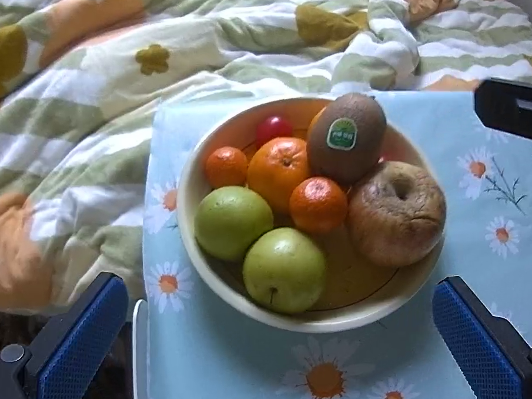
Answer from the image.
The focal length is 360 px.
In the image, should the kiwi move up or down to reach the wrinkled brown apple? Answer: down
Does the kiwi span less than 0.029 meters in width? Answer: no
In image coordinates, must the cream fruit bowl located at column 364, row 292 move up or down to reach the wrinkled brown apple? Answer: up
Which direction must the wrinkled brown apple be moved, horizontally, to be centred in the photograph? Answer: left
